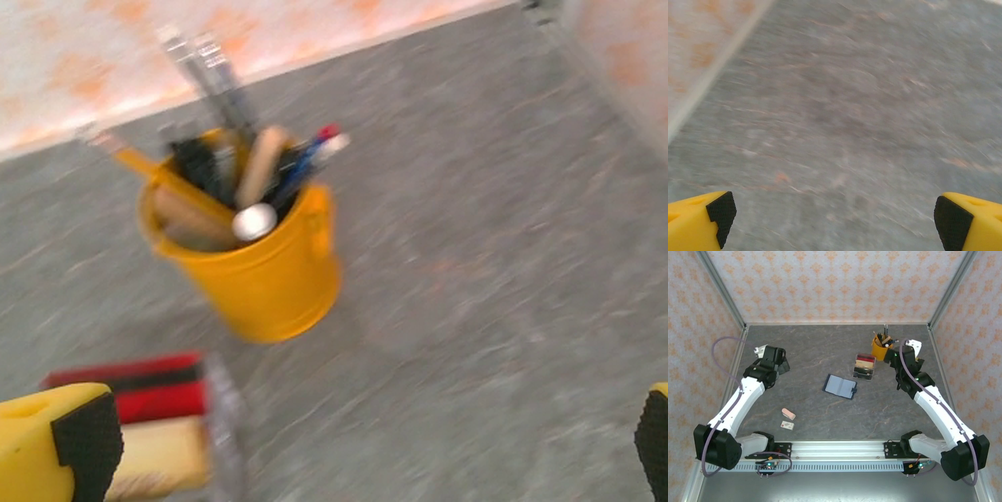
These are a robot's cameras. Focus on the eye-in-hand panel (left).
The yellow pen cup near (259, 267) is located 0.199 m from the end effector's fingertips.
